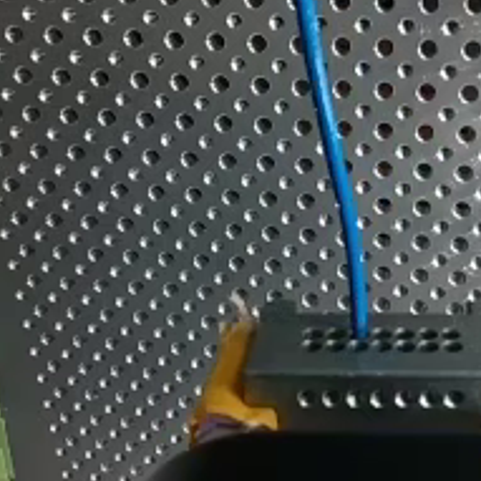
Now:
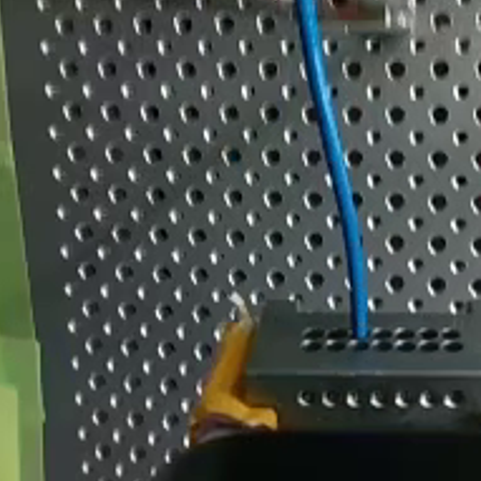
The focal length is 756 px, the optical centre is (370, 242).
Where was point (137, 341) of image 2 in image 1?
[38, 109]
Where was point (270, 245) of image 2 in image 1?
[165, 3]
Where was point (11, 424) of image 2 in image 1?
out of view
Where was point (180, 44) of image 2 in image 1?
out of view
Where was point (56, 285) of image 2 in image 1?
out of view
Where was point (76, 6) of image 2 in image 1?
out of view
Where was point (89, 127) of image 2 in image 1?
out of view
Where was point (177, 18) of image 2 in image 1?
out of view
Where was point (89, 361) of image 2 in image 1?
out of view
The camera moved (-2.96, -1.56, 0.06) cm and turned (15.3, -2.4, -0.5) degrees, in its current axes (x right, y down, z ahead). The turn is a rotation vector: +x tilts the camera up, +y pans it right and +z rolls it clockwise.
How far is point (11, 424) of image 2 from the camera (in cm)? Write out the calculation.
In image 1: out of view, so can't triangulate
Estimated depth: about 42.1 cm
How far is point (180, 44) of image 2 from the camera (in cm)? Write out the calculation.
In image 1: out of view, so can't triangulate
Estimated depth: about 35.7 cm
